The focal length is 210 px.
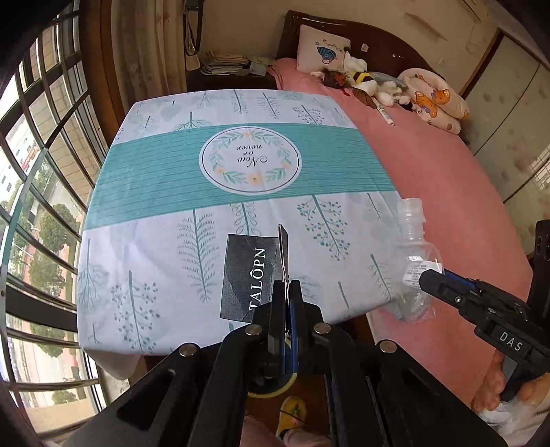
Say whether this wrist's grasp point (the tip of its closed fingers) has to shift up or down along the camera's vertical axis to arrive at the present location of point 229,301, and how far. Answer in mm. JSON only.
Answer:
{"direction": "down", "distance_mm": 53}

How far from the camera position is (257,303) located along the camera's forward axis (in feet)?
0.889

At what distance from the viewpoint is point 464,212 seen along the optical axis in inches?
29.64

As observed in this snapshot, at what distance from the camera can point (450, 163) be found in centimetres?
96.6

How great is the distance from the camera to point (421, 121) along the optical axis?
3.879 ft

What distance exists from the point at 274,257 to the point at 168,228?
17.1 centimetres

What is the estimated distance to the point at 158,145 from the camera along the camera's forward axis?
36.5 centimetres

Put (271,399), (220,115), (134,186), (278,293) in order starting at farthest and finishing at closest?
(271,399)
(220,115)
(134,186)
(278,293)

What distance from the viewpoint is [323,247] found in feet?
1.088

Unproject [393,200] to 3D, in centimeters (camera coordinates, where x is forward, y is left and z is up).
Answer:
(42.2, -24.3, 7.7)

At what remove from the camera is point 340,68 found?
1.041 meters

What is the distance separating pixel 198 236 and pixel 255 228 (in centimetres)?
8.9

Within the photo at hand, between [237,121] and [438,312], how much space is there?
76.3 cm

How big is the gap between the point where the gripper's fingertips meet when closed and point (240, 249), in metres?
0.183

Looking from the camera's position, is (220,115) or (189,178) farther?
(220,115)

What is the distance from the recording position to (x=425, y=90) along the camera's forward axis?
1126 mm

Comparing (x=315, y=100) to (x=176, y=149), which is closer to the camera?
(x=176, y=149)

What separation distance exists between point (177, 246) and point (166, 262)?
0.029m

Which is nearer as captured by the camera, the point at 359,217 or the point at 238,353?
the point at 238,353

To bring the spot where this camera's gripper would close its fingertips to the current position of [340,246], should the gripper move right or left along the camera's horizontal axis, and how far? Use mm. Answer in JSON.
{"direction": "right", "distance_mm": 93}

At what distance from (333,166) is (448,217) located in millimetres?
637

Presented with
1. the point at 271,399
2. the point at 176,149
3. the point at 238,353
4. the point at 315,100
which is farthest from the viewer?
the point at 271,399

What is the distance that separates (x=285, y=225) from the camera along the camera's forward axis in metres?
0.336

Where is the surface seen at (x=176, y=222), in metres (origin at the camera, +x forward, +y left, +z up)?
(0.299, 0.169, 0.020)

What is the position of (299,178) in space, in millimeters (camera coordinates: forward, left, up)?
(389, -29, 107)

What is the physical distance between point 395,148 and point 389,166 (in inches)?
7.50

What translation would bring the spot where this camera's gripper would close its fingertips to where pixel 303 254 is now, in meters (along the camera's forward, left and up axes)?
(0.188, -0.028, 0.006)
